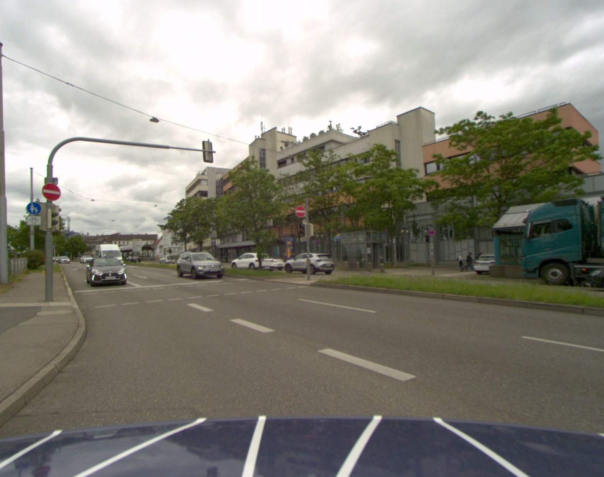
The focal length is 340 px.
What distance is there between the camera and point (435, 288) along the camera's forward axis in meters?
11.6

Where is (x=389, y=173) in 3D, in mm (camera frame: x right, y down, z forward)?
(9736, -7422, 40777)

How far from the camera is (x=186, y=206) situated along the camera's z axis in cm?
6250

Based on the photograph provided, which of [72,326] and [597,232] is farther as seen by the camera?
[597,232]

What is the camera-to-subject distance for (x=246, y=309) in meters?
9.65

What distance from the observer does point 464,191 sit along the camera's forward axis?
112 ft

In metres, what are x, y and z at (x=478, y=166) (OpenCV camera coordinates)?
(14.74, -6.11, 31.21)

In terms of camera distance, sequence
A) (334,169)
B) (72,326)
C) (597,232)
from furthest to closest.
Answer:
(334,169) → (597,232) → (72,326)

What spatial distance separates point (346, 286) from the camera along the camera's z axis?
13.7 metres

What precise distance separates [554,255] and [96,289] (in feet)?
70.5

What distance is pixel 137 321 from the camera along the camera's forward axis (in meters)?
8.02

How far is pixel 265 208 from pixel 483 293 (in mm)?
14214

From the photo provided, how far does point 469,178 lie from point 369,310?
1175 inches

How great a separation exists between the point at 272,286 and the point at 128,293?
244 inches

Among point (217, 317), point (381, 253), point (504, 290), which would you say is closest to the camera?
point (217, 317)

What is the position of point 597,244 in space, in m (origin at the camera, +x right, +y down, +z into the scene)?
(12.18, 0.28, 15.83)

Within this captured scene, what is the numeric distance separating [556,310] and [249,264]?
20.7 meters

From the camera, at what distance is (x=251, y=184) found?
19800 millimetres

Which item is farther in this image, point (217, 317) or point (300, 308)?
point (300, 308)

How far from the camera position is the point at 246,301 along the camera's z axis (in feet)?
36.7

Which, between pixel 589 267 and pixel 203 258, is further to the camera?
pixel 203 258

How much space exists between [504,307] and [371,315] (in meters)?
3.33

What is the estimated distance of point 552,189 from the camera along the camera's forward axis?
2768 centimetres
